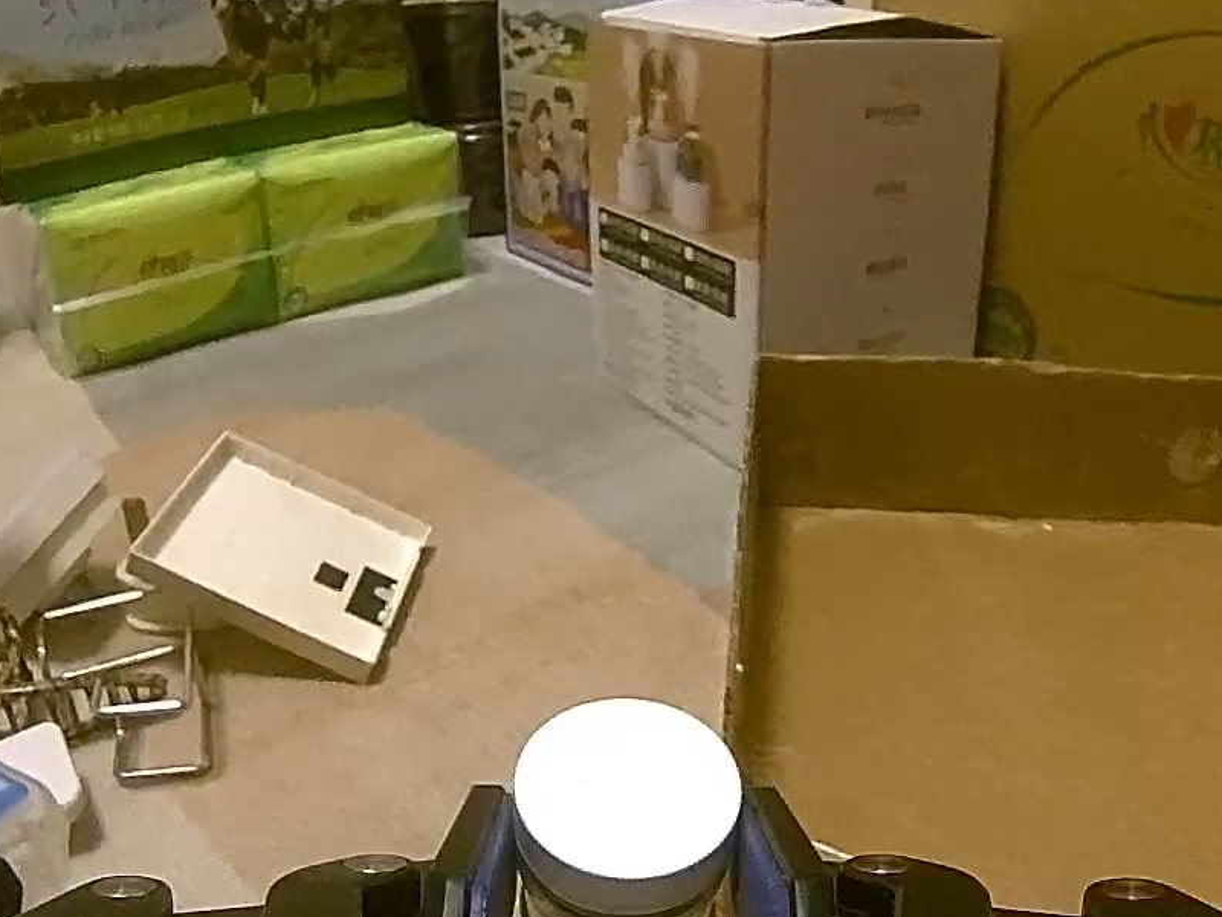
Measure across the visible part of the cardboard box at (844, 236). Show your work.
Physical size ≈ 17.5 cm
Edge pixels: (596, 217), (983, 248)
Apparent size = √((983 − 596)² + (248 − 217)²) = 388 px
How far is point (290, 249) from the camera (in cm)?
62.8
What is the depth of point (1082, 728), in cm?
32.5
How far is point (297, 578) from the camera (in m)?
0.378
